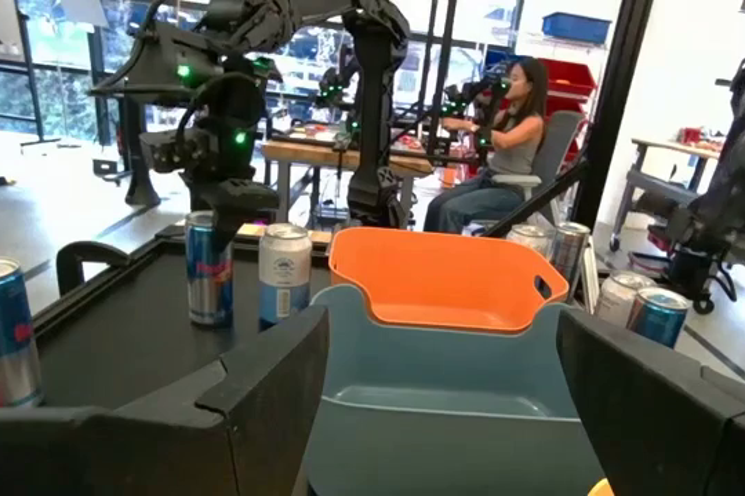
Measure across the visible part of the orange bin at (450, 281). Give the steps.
Actual size ≈ 29.0 cm
Edge pixels: (331, 270), (566, 292)
Size in pixels = sqrt((566 - 331)^2 + (292 - 270)^2) = 236 px
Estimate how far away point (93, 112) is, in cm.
430.2
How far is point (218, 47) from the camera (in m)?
0.43
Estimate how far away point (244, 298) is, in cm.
64.9
